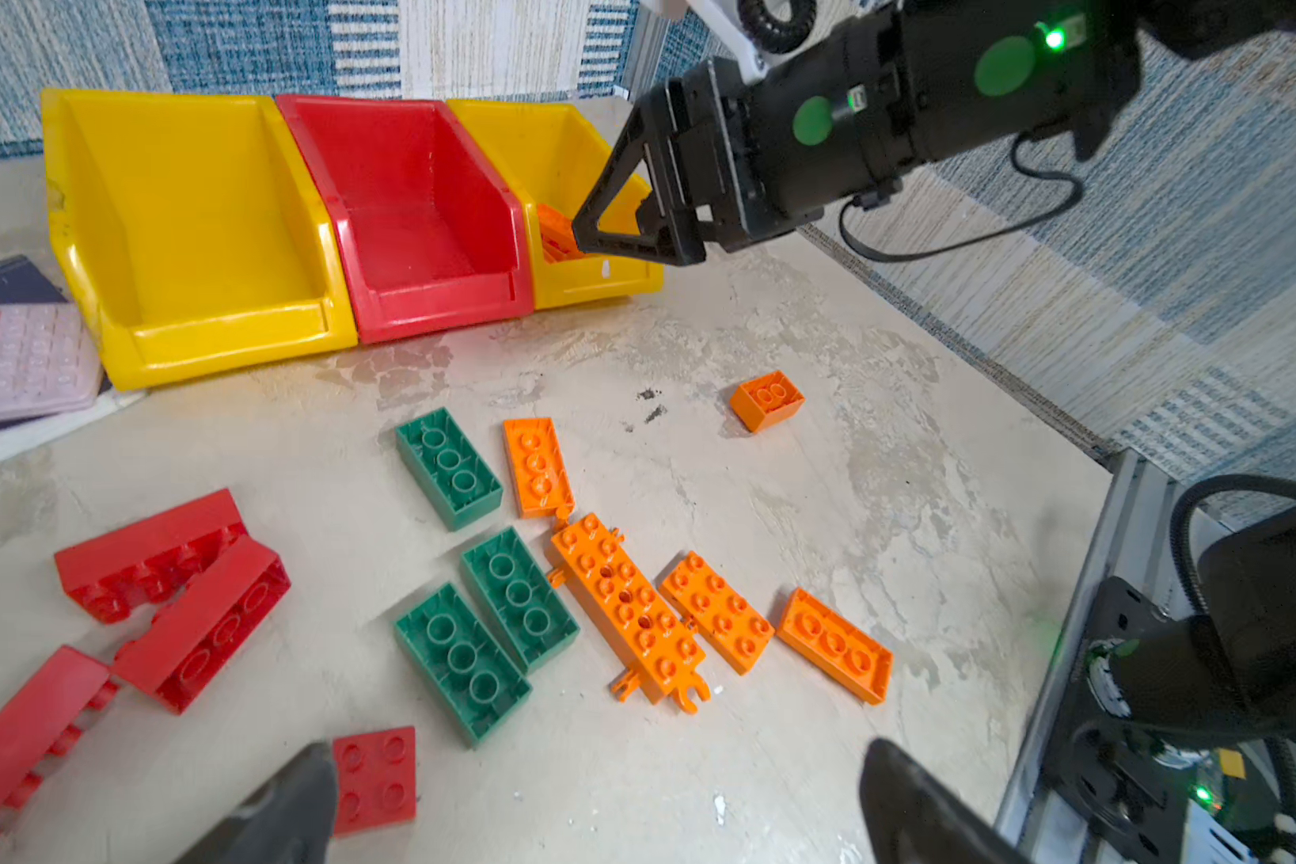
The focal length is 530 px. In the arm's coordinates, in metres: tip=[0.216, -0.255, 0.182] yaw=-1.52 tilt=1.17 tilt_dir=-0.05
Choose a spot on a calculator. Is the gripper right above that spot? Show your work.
Calculator: pixel (6, 351)
Spot straight below the gripper: (495, 860)
Gap right in the image ≈ -0.269 m
Gap up in the image ≈ 0.191 m
Image right, in the arm's axes = (cos(yaw), sin(yaw)) = (cos(-1.52), sin(-1.52)) = (0.051, -0.999)
Image up, in the arm's axes = (-sin(yaw), cos(yaw)) = (0.999, 0.051)
Move = gap right · image right + gap up · image up = -0.269 · (0.051, -0.999) + 0.191 · (0.999, 0.051) = (0.177, 0.278) m
Goal = tip + move = (0.216, -0.255) + (0.177, 0.278) = (0.393, 0.023) m
Length of the move = √(0.177² + 0.278²) = 0.330 m
Lined up (within 0.02 m)? 0.330 ≥ 0.02, so no
